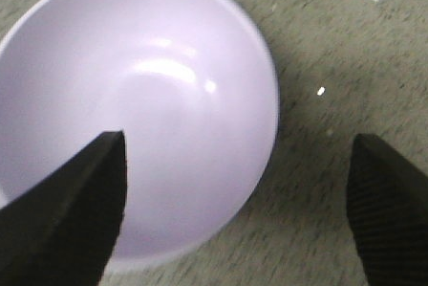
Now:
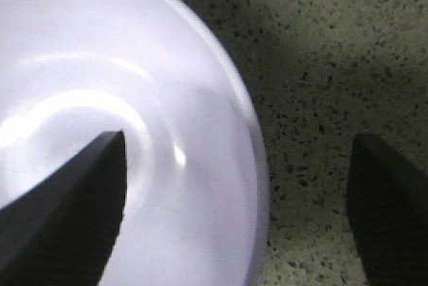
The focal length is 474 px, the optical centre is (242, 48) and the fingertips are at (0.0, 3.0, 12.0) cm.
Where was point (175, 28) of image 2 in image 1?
[222, 19]
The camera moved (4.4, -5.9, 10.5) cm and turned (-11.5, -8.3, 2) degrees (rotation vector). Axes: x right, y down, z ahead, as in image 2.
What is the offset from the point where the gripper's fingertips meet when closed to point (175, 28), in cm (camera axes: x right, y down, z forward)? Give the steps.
In image 1: (222, 19)
Lens distortion: small
Without the rotation = (222, 19) rotated by (11.5, 8.3, -2) degrees = (289, -80)
Disparity in x = 289 - 175 = 114 px
Pixels from centre = 289 - 242 = 47 px
Depth = (focal length * move right - pixels from centre * move ahead) / disparity = (474 * 4.4 - 47 * 10.5) / 114 = (2085.6 - 493.5) / 114 = 1592.1 / 114 = 14.0 cm
Right of the camera = (x - centre x) * depth / focal length = (175 - 242) * 14.0 / 474 = -2.0 cm
Down from the camera = (y - centre y) * depth / focal length = (28 - 48) * 14.0 / 474 = -0.6 cm
Offset = (right, down, depth) - fingertips = (-2.0, -0.6, 14.0) - (0.0, 3.0, 12.0) = (-2.0, -3.6, 2.0) cm
Between the fingers? no
